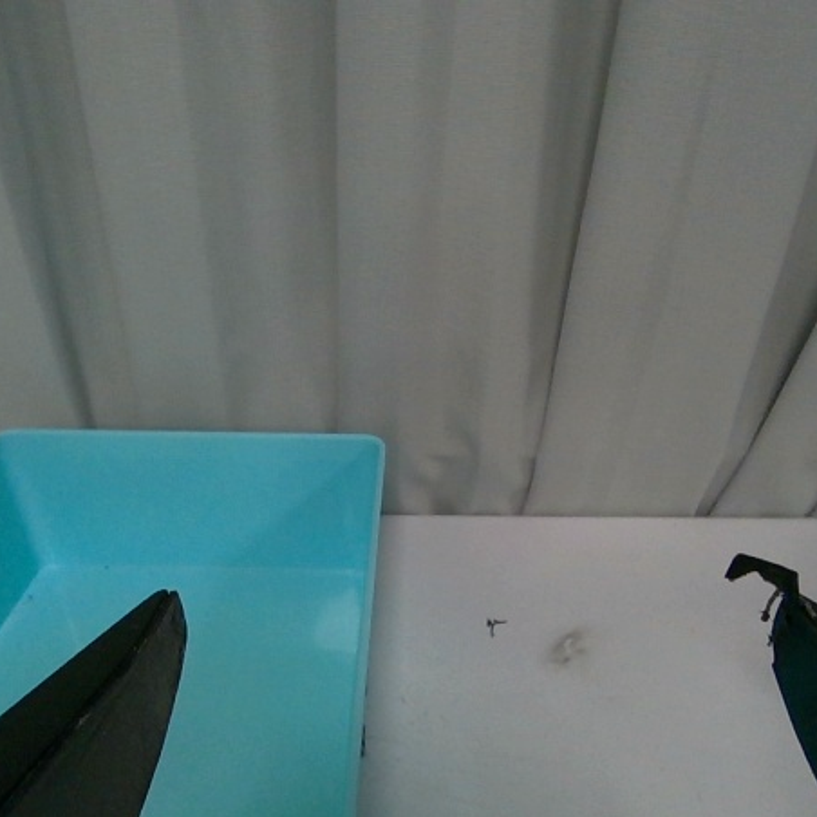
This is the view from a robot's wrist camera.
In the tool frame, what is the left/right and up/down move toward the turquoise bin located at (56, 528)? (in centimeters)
23 centimeters left / 21 centimeters down.
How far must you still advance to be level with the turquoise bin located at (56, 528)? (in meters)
0.30 meters.
